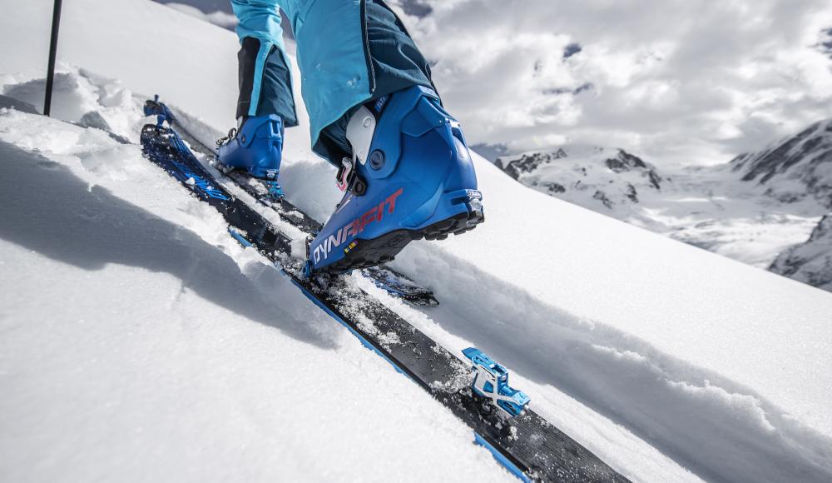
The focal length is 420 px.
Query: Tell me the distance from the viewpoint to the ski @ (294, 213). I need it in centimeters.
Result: 98.5 centimeters
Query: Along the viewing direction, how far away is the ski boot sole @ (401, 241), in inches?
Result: 23.1 inches
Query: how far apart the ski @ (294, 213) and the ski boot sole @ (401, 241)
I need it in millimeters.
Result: 484 millimeters
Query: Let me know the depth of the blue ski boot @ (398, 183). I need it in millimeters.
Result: 568 millimeters
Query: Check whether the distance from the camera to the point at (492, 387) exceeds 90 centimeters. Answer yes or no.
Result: no
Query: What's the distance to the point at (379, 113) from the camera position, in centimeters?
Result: 59.4 centimeters
